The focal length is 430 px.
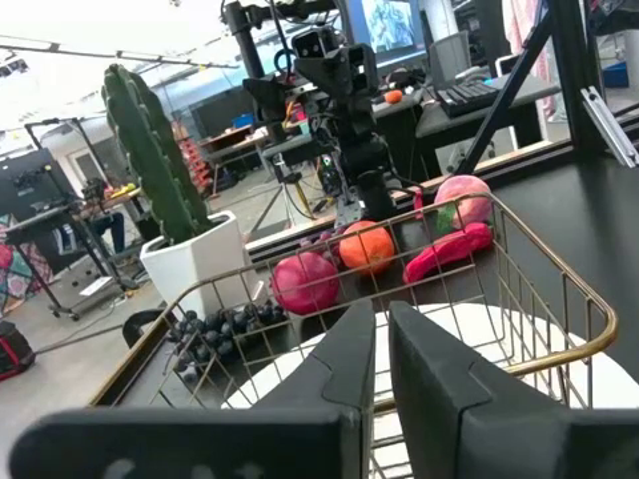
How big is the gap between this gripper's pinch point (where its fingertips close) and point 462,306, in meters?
0.282

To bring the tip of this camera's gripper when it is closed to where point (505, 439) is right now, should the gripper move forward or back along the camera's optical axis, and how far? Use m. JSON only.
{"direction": "back", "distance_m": 0.064}

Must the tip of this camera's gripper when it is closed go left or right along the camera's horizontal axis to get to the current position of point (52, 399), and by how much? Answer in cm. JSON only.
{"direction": "left", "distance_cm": 156.7}

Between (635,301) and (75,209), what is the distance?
4106 millimetres

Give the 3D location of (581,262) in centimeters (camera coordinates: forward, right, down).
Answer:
(35.7, 22.5, 2.0)

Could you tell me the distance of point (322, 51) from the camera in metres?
0.514

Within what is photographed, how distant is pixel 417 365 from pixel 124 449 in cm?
5.2

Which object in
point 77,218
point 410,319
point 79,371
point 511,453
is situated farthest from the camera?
point 77,218

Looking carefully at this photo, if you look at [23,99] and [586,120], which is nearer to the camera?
[586,120]

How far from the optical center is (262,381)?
39.6 cm

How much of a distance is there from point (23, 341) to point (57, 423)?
405.3 centimetres

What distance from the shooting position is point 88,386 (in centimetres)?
250.5

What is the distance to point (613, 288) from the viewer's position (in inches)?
12.43

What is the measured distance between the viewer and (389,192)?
2.126 ft

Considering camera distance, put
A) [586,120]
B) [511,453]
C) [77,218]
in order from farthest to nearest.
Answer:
[77,218], [586,120], [511,453]

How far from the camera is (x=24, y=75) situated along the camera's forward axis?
3.994m

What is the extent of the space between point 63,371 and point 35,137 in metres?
2.376

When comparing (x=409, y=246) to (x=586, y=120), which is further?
(x=586, y=120)

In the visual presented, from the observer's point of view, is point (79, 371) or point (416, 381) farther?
point (79, 371)

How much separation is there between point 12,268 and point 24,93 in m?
1.587

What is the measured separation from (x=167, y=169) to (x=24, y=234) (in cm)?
394.9

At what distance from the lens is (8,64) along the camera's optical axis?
154.82 inches

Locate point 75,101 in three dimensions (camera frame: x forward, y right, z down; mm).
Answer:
(4173, -2300, -1299)

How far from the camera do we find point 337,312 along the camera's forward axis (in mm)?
460

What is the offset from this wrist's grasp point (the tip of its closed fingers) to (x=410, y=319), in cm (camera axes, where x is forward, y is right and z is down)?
(-1.9, 0.3, -0.3)

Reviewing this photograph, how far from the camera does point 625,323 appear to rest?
11.21 inches

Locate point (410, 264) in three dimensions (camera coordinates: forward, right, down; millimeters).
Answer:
(450, 96, 26)
